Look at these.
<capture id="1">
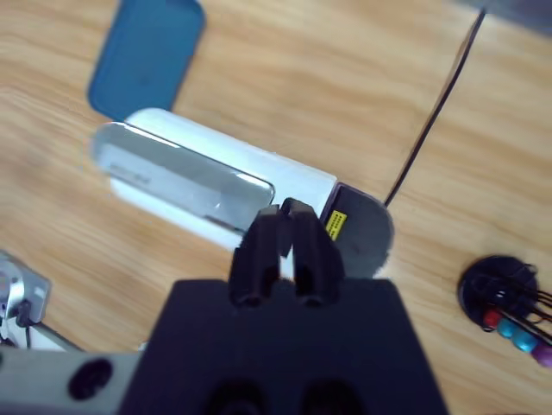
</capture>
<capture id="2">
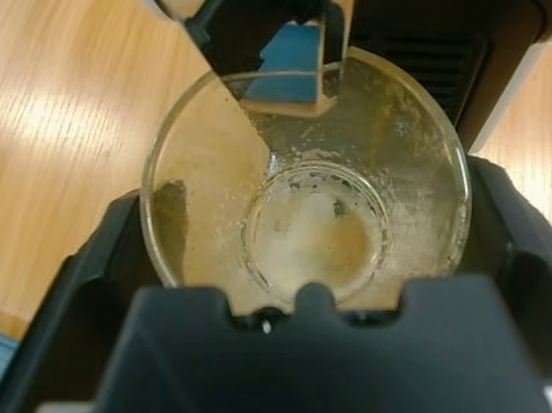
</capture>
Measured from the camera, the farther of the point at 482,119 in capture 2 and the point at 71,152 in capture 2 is the point at 71,152 in capture 2.
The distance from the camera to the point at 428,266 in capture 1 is 39 centimeters.
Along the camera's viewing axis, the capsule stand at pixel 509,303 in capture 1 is 36 centimeters out.
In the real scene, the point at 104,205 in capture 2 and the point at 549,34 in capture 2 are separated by 22 centimeters, point to point.
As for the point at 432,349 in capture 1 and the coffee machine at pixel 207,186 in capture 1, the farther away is the point at 432,349 in capture 1.
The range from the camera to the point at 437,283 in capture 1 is 39 centimeters.
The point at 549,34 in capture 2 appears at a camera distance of 8 centimeters.
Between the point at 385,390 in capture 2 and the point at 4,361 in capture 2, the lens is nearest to the point at 385,390 in capture 2.
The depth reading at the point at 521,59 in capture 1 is 35 centimeters.
